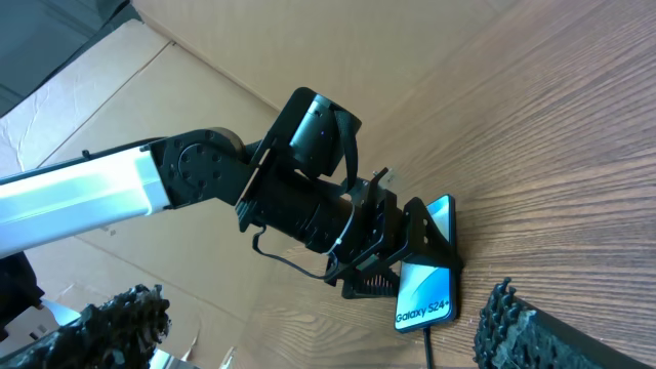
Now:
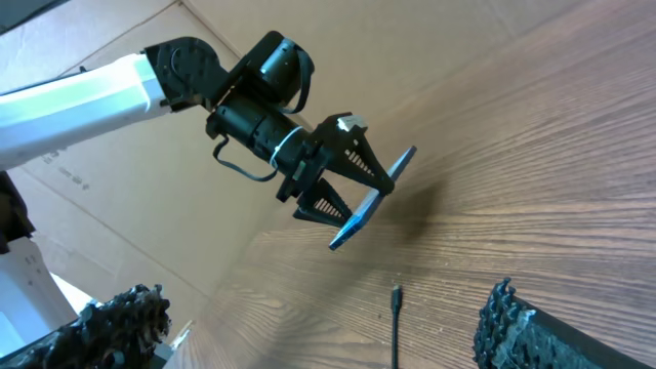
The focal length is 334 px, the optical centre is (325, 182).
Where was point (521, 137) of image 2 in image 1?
[522, 112]
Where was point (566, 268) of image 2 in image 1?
[587, 238]
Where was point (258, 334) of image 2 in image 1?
[296, 351]
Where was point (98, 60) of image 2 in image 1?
[107, 111]
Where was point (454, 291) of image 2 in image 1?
[478, 279]
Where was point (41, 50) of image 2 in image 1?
[55, 112]
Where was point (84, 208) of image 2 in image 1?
[115, 253]
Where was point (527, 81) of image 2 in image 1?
[520, 54]
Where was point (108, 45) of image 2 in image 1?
[113, 96]
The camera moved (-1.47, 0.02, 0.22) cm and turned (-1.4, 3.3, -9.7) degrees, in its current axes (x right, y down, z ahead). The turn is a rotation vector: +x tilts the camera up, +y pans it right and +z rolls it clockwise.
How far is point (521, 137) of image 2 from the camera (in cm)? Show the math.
Same point in image 1: (522, 112)
Lens distortion: small
With the camera's turn undone = (522, 112) rotated by (1.4, -3.3, 9.7) degrees = (507, 138)
Shift in x = 507 − 521 = -14 px
Pixels from centre = 507 − 325 = 182 px
Depth = (focal length × move right − pixels from centre × move ahead) ÷ shift = (334 × (-1.47) − 182 × 0.22) ÷ (-14) = (-490.98 − 40.04) ÷ (-14) = -531.02 ÷ (-14) = 37.9 cm
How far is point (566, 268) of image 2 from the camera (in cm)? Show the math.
Same point in image 1: (587, 238)
Lens distortion: small
With the camera's turn undone = (587, 238) rotated by (1.4, -3.3, 9.7) degrees = (544, 267)
Shift in x = 544 − 566 = -22 px
Pixels from centre = 544 − 325 = 219 px
Depth = (focal length × move right − pixels from centre × move ahead) ÷ shift = (334 × (-1.47) − 219 × 0.22) ÷ (-22) = (-490.98 − 48.18) ÷ (-22) = -539.16 ÷ (-22) = 24.5 cm
